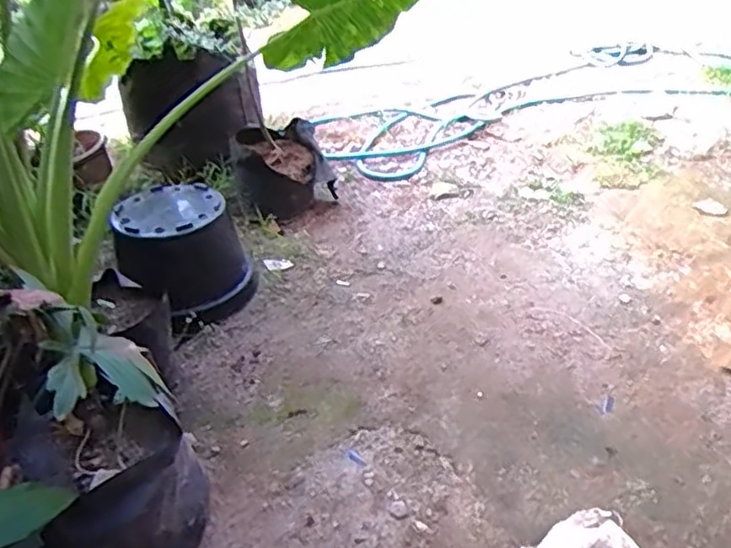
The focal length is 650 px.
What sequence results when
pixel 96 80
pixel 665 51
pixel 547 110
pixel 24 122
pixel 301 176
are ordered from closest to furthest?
pixel 24 122
pixel 96 80
pixel 301 176
pixel 547 110
pixel 665 51

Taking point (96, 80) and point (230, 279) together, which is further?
point (96, 80)

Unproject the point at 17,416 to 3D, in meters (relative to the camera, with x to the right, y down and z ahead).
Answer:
(-0.502, 0.205, 0.978)

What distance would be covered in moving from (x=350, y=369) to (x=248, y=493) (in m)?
0.324

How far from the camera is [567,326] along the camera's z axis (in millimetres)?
1390

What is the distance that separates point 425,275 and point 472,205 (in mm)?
340

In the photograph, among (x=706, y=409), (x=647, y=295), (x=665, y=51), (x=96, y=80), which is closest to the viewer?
(x=706, y=409)

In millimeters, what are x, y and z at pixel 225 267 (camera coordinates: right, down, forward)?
(-307, -14, 1460)

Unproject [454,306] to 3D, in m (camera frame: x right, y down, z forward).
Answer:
(0.204, 0.074, 1.478)

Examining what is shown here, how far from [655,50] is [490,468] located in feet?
6.796

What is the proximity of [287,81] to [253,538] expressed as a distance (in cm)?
180.7

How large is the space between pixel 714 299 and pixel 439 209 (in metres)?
0.739

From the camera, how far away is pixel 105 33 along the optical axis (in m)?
1.598

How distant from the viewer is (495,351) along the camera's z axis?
134.5 centimetres

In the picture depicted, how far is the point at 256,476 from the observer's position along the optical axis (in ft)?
3.712

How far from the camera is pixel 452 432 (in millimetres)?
1165

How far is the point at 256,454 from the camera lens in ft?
3.835

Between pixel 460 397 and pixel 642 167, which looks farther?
pixel 642 167

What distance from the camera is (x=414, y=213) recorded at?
5.899ft

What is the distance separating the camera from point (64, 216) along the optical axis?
100.0cm

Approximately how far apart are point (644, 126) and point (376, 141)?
889 millimetres

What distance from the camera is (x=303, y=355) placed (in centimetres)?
136.3

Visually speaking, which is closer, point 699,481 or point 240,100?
point 699,481
